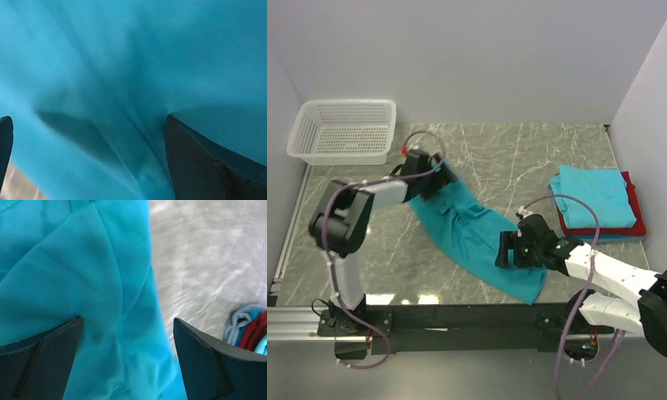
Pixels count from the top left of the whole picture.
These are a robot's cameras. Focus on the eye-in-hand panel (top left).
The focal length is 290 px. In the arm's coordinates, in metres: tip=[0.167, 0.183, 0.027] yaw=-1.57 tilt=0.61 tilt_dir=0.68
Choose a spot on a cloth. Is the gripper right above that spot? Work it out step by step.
Cloth: pixel (150, 23)
Where the gripper would land: (98, 111)
Error right in the picture ~ 0.025 m
Error up in the picture ~ 0.050 m
Picture right, in the arm's axes = (cos(yaw), sin(yaw)) = (cos(-1.57), sin(-1.57)) = (0.001, -1.000)
Picture up, in the arm's axes = (-sin(yaw), cos(yaw)) = (1.000, 0.001)
Move = error right * picture right + error up * picture up = 0.025 * (0.001, -1.000) + 0.050 * (1.000, 0.001) = (0.050, -0.025) m
Target = tip + move = (0.167, 0.183) + (0.050, -0.025) = (0.217, 0.158) m
Distance to move = sqrt(0.050**2 + (-0.025)**2) = 0.056 m
Lined up (within 0.02 m)? 0.056 >= 0.02, so no
